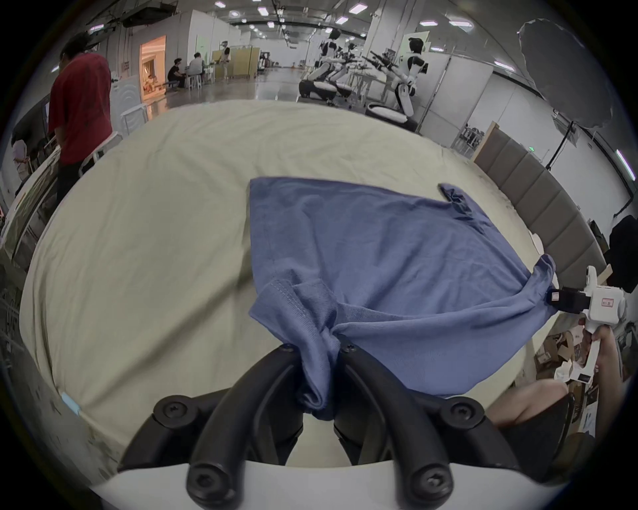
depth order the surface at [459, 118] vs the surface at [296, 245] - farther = the surface at [459, 118]
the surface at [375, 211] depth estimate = 269 millimeters
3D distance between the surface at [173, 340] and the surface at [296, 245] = 163 millimeters
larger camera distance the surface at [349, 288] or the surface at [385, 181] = the surface at [385, 181]
